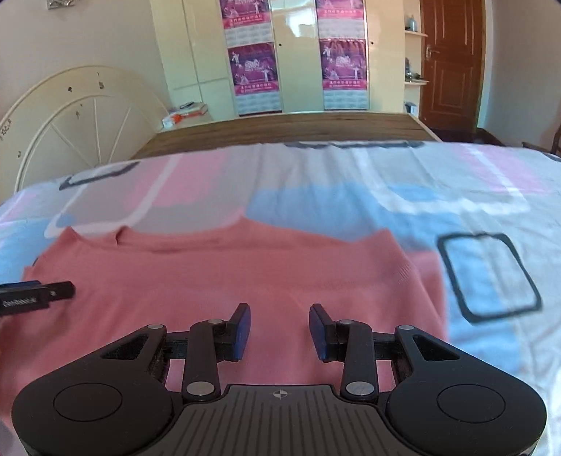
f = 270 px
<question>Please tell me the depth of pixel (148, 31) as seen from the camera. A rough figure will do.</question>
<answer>about 164 centimeters</answer>
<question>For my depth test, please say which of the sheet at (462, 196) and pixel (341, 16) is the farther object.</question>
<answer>pixel (341, 16)</answer>
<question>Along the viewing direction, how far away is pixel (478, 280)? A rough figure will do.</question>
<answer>about 20 centimeters</answer>
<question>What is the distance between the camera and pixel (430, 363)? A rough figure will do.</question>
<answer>about 6 centimeters</answer>
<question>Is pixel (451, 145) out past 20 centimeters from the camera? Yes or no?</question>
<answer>yes</answer>
